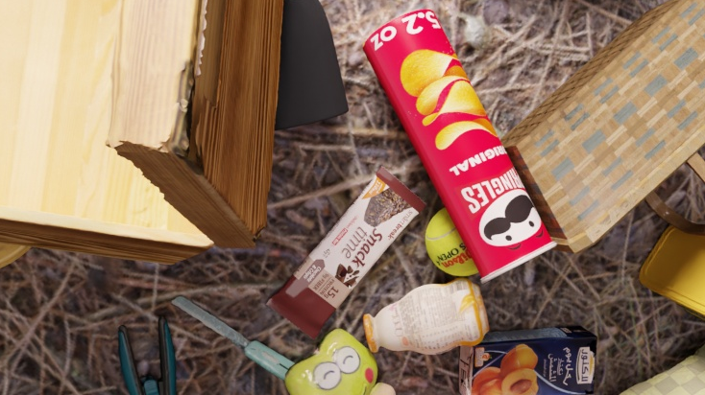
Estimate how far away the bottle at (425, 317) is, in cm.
79.1
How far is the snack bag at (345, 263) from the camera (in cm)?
78.1
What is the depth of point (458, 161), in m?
0.69
